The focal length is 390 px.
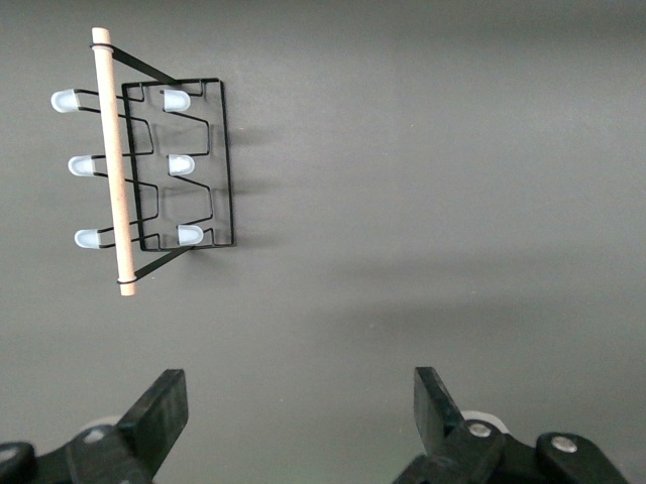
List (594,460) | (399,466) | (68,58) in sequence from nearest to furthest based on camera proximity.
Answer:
(594,460), (68,58), (399,466)

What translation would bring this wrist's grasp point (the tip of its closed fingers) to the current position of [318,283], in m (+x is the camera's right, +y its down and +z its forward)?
(-0.001, -0.008, 0.404)

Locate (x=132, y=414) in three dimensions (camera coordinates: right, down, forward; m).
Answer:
(-0.058, 0.051, 0.117)

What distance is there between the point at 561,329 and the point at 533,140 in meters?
0.283

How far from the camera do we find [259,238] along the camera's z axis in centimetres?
55.6

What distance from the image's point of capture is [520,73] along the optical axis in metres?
0.518

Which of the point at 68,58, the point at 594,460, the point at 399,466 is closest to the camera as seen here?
the point at 594,460

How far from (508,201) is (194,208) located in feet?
1.449

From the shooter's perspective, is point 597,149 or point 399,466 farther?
point 399,466

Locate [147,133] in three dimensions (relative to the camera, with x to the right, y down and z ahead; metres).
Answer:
(-0.242, -0.154, 0.529)

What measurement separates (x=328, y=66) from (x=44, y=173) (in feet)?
1.369

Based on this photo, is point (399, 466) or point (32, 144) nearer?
point (32, 144)

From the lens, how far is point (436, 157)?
1.765ft

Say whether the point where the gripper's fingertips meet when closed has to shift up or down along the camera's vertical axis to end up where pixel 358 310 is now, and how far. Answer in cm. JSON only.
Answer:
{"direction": "down", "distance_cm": 3.2}

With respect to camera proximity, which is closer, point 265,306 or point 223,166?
point 223,166

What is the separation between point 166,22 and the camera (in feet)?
1.654

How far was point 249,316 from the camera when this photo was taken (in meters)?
0.577

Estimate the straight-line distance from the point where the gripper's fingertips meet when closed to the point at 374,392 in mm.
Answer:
472

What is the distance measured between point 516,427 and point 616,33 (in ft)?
1.895

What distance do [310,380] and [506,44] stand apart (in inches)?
21.45

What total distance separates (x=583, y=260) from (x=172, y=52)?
0.643 meters

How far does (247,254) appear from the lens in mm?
561

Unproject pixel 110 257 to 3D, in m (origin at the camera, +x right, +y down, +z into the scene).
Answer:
(-0.310, 0.016, 0.559)

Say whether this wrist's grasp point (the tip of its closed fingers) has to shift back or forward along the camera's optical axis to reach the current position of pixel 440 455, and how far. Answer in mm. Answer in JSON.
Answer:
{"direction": "back", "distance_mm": 71}

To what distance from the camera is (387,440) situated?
2.008 ft

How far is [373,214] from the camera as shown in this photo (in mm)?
551

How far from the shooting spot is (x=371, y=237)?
1.827 ft
